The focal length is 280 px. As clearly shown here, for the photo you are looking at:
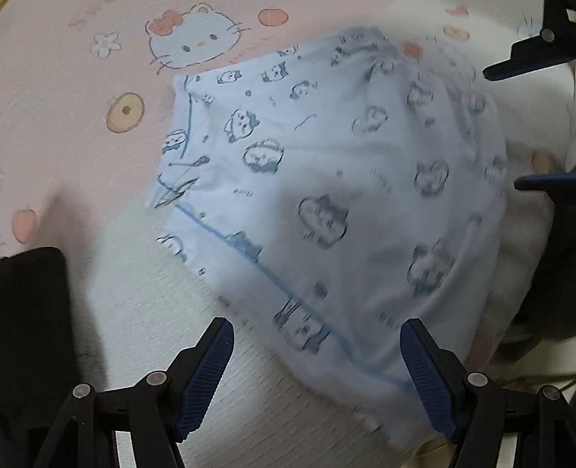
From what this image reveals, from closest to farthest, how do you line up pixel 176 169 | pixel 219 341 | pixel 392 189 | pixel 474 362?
pixel 219 341 < pixel 474 362 < pixel 392 189 < pixel 176 169

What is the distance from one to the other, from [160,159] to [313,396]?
30.5 centimetres

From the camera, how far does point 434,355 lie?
80 mm

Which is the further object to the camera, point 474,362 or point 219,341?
point 474,362

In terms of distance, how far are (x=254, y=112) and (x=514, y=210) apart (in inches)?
11.01

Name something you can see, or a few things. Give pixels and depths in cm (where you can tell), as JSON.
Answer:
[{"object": "pale blue printed garment", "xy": [320, 190], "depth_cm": 22.6}, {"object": "black cloth", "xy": [26, 323]}, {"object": "pink blanket", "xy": [45, 126]}]

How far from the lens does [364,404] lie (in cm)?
14.5

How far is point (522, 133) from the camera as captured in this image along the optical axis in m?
0.209

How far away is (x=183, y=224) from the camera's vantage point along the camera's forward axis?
0.794ft

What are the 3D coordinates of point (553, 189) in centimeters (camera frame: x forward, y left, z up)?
(8.4, -11.9, 2.2)

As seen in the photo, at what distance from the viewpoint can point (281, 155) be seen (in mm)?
248

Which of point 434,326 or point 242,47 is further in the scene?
point 242,47

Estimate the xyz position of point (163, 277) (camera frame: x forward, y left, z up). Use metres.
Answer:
(0.229, 0.110, -0.037)

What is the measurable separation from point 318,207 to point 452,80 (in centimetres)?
25.9

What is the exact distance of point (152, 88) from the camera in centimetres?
36.8

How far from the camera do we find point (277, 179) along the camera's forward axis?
0.776 feet

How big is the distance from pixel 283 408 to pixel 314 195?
16.0cm

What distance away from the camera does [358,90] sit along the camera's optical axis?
27.5 centimetres
